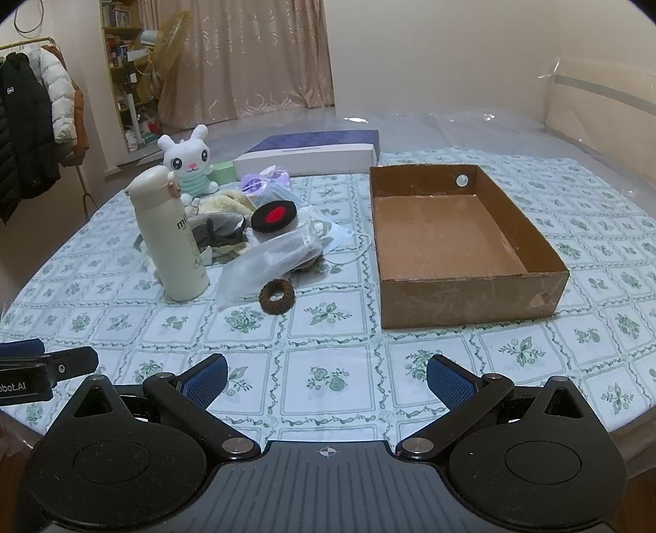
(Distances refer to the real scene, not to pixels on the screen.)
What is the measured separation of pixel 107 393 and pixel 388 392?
0.235 metres

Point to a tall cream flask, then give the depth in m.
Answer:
(172, 238), 0.347 m

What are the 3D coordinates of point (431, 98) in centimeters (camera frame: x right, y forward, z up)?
(51.2, 126.6, 91.5)

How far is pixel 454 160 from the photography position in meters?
0.699

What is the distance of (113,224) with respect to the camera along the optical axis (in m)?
0.660

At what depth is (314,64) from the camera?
5.550 feet

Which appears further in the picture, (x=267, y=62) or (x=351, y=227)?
(x=267, y=62)

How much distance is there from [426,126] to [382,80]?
0.414 meters

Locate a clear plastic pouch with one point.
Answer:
(271, 263)

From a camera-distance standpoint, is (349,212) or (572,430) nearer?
(572,430)

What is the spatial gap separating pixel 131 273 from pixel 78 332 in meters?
0.147

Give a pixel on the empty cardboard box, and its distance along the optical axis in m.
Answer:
(459, 242), 0.423 m

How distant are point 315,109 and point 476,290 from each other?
1.883m

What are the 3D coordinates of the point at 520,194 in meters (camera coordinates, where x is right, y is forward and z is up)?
(0.409, 0.544, 0.190)

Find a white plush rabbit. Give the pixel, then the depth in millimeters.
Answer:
(187, 164), 627 millimeters

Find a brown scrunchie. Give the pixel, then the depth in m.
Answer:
[277, 296], 0.385 m

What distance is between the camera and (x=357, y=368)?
283 millimetres

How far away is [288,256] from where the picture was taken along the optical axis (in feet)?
1.226

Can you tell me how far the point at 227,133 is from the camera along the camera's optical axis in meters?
1.454

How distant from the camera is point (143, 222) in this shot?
0.325 m

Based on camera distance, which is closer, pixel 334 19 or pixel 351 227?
pixel 351 227

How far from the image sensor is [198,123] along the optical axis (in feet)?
6.567
